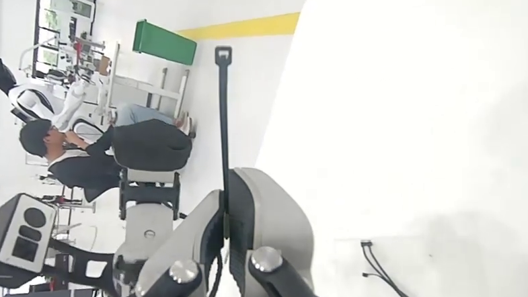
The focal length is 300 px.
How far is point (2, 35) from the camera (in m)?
5.658
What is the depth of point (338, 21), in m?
0.365
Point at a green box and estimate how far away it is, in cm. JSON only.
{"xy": [155, 41], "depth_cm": 241.2}
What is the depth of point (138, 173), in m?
0.248
